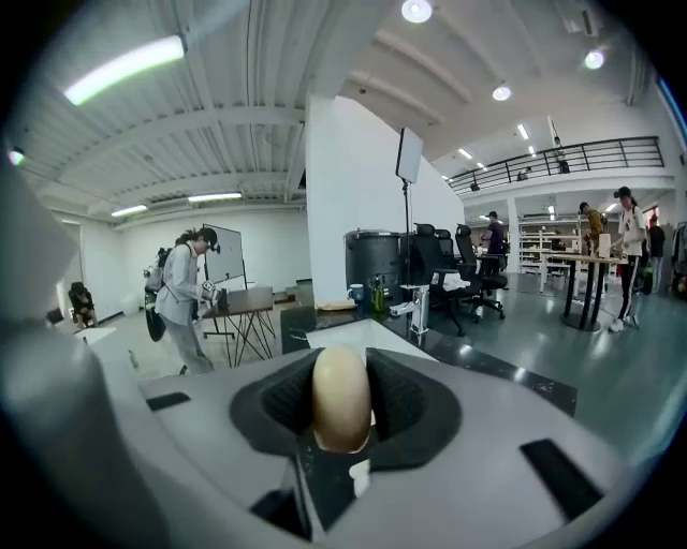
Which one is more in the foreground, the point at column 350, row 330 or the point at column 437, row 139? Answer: point at column 350, row 330
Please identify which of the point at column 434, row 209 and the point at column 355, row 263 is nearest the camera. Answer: point at column 355, row 263
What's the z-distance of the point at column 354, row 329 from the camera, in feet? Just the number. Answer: 2.1
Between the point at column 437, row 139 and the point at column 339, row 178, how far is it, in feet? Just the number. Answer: 19.5
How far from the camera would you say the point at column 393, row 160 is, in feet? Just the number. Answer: 7.8
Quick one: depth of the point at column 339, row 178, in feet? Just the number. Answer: 4.3
